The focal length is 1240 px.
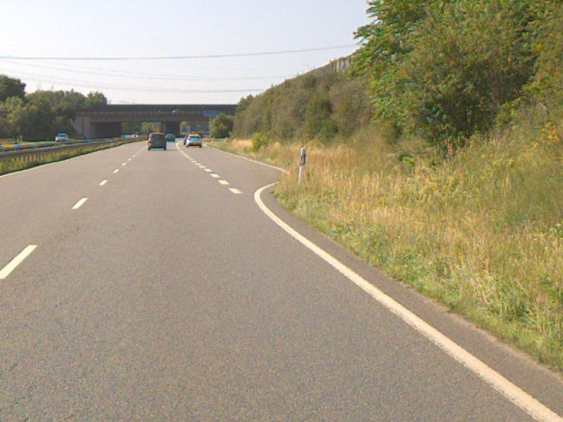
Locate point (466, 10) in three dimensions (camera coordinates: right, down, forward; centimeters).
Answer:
(571, -591, 3847)

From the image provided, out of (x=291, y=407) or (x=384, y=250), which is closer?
(x=291, y=407)

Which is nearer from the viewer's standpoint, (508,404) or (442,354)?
(508,404)

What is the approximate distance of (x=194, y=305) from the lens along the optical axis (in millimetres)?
11190

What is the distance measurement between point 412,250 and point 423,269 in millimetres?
1210

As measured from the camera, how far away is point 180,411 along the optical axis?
690 centimetres

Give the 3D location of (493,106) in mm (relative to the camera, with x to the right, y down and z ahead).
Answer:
(5535, -2606, 32871)

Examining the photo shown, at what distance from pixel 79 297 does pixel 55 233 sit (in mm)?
7384

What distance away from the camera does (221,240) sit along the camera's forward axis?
17959 mm

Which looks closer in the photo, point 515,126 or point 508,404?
point 508,404

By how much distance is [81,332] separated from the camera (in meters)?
9.58

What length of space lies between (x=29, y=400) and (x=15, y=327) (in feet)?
9.11

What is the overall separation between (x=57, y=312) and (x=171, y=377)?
2.94 metres

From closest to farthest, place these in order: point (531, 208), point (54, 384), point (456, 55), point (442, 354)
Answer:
point (54, 384) → point (442, 354) → point (531, 208) → point (456, 55)

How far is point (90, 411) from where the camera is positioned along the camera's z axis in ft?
22.8

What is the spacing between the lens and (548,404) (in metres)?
7.38

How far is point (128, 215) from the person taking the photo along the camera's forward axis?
22.9 metres

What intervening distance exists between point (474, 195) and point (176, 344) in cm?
1413

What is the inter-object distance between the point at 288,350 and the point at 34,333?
1994 mm

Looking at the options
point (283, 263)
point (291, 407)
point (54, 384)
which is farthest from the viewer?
point (283, 263)

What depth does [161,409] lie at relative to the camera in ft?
22.7

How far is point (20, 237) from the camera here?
708 inches

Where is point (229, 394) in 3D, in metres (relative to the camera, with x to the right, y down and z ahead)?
(-0.31, 1.04, 7.49)
